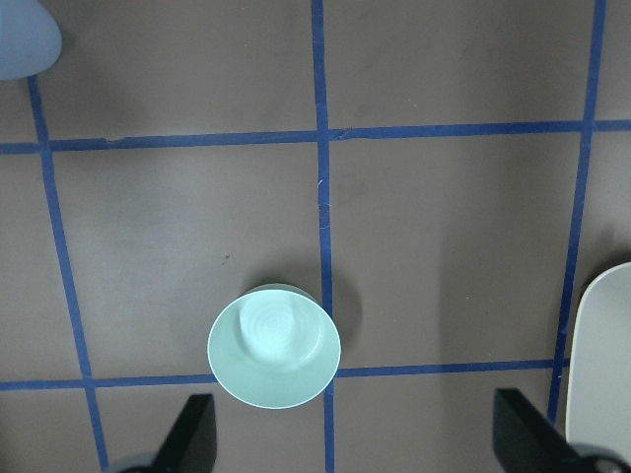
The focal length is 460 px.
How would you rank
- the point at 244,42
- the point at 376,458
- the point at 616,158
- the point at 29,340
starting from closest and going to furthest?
the point at 244,42 < the point at 616,158 < the point at 29,340 < the point at 376,458

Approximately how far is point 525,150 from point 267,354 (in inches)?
12.25

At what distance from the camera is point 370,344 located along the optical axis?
1.511ft

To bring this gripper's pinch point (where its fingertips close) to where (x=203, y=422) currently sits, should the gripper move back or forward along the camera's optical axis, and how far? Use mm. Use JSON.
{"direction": "back", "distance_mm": 29}

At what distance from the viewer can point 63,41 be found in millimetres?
380

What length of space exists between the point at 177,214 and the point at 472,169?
0.27m

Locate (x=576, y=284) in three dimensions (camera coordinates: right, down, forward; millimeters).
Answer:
(253, 47, 448)

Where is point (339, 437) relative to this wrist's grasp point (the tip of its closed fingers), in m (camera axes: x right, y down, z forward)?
(0.012, 0.156, 0.329)

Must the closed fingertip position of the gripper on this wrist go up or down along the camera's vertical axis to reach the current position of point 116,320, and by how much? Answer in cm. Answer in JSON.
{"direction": "down", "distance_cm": 2.5}

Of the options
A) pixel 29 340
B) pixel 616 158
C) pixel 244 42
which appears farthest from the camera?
pixel 29 340

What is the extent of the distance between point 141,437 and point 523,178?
463mm

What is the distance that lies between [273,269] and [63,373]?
0.24 m

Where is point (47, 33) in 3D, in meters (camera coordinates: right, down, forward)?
(-0.207, -0.155, 0.349)

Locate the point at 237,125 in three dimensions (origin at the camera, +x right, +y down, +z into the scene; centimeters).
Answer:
(-7.0, -9.7, 40.1)

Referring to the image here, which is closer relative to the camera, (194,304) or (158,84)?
(158,84)

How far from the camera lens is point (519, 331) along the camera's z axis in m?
0.46

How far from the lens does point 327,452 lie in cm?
49.4

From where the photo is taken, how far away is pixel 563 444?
0.11m

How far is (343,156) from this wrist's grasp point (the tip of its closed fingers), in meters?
0.28

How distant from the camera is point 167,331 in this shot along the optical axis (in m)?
0.45

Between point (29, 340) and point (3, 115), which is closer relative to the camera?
point (3, 115)

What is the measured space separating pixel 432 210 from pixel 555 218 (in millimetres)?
117

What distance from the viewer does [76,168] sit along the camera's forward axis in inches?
16.06

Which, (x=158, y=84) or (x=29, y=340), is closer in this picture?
(x=158, y=84)

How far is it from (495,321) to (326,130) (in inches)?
9.90

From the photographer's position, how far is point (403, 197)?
421mm

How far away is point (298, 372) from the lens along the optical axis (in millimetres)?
454
